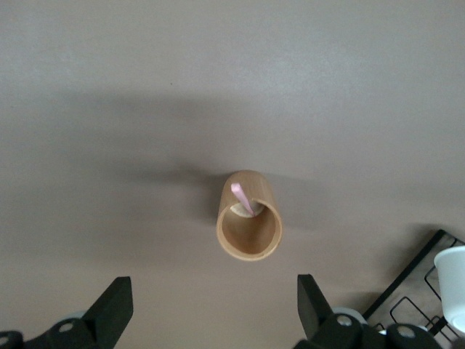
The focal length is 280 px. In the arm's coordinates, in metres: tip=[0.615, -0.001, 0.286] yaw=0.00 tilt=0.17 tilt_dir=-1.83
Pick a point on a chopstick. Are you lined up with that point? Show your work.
Chopstick: pixel (240, 195)
Where the gripper would land: (233, 162)
Offset right in the image: about 0.012 m
Offset up in the image: about -0.011 m
Image right, in the arm's axes = (cos(yaw), sin(yaw)) = (cos(0.00), sin(0.00)) = (1.000, 0.000)
Image up, in the arm's axes = (-sin(yaw), cos(yaw)) = (0.000, 1.000)
Move = offset right * image right + offset up * image up = 0.012 * (1.000, 0.000) + (-0.011) * (0.000, 1.000) = (0.012, -0.011) m
Goal = tip + move = (0.615, -0.001) + (0.012, -0.011) = (0.627, -0.012) m
Distance to move = sqrt(0.012^2 + (-0.011)^2) = 0.016 m
Lined up (within 0.02 m)? 0.016 < 0.02, so yes
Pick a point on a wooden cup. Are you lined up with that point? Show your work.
Wooden cup: pixel (249, 218)
Where the gripper would land: (233, 162)
Offset right in the image: about 0.026 m
Offset up in the image: about -0.086 m
Image right, in the arm's axes = (cos(yaw), sin(yaw)) = (cos(0.00), sin(0.00)) = (1.000, 0.000)
Image up, in the arm's axes = (-sin(yaw), cos(yaw)) = (0.000, 1.000)
Move = offset right * image right + offset up * image up = 0.026 * (1.000, 0.000) + (-0.086) * (0.000, 1.000) = (0.026, -0.086) m
Goal = tip + move = (0.615, -0.001) + (0.026, -0.086) = (0.641, -0.087) m
Distance to move = sqrt(0.026^2 + (-0.086)^2) = 0.090 m
Lined up (within 0.02 m)? 0.090 >= 0.02, so no
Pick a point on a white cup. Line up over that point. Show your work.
White cup: pixel (453, 284)
Where the gripper would land: (233, 162)
Offset right in the image: about 0.288 m
Offset up in the image: about -0.135 m
Image right, in the arm's axes = (cos(yaw), sin(yaw)) = (cos(0.00), sin(0.00)) = (1.000, 0.000)
Image up, in the arm's axes = (-sin(yaw), cos(yaw)) = (0.000, 1.000)
Move = offset right * image right + offset up * image up = 0.288 * (1.000, 0.000) + (-0.135) * (0.000, 1.000) = (0.288, -0.135) m
Goal = tip + move = (0.615, -0.001) + (0.288, -0.135) = (0.903, -0.136) m
Distance to move = sqrt(0.288^2 + (-0.135)^2) = 0.318 m
Already lined up (within 0.02 m)? 0.318 >= 0.02, so no
